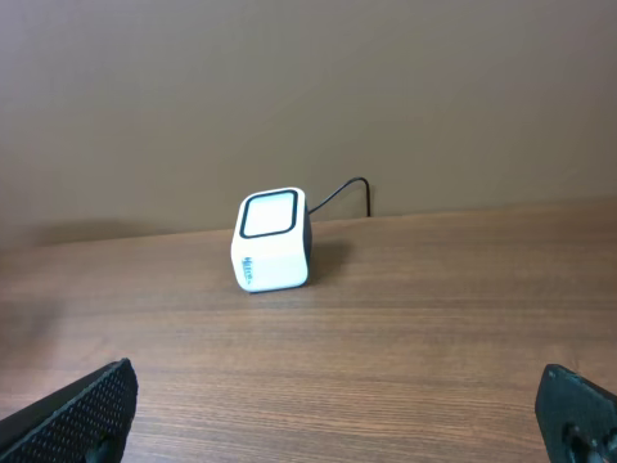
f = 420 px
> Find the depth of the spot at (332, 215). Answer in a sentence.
The z-distance from the camera to the spot at (332, 215) is 66.1 cm.
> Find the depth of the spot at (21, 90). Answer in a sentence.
The z-distance from the camera to the spot at (21, 90) is 71.7 cm.
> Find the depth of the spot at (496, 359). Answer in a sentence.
The z-distance from the camera to the spot at (496, 359) is 33.1 cm.
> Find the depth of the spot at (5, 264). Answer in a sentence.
The z-distance from the camera to the spot at (5, 264) is 81.7 cm.
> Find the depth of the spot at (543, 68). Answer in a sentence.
The z-distance from the camera to the spot at (543, 68) is 48.4 cm.
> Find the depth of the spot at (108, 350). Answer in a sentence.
The z-distance from the camera to the spot at (108, 350) is 47.4 cm.
